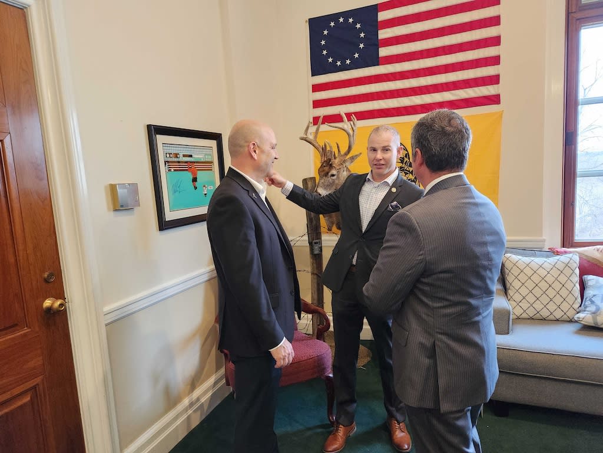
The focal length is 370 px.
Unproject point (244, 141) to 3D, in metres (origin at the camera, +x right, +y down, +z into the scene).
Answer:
(-0.24, -0.35, 1.53)

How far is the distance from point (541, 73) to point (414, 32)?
1.00 meters

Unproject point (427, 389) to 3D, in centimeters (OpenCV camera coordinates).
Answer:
(42, 53, 121)

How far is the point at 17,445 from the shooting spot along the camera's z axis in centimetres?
146

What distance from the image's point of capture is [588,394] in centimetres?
203

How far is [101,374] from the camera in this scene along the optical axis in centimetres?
171

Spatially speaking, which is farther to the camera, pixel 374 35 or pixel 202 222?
pixel 374 35

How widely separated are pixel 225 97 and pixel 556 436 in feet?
9.70

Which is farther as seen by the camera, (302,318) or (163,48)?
(302,318)

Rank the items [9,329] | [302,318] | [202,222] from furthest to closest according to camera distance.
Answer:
[302,318], [202,222], [9,329]

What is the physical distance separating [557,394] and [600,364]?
0.95ft

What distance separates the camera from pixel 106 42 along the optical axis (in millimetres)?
1774

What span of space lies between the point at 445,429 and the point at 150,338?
5.00 feet

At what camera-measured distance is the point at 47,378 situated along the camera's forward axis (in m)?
1.57

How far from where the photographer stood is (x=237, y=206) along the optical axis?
1.40 metres

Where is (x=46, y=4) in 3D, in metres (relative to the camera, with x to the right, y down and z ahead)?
(-1.02, -0.89, 1.48)

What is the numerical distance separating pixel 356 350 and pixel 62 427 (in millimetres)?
1439

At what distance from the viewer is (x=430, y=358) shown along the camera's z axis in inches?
47.8

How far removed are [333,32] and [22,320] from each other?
3064mm

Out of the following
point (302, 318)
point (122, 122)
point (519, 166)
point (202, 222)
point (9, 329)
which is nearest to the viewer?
point (9, 329)

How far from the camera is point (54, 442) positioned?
160 cm

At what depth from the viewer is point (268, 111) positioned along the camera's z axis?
328 centimetres

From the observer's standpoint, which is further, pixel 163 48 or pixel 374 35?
pixel 374 35
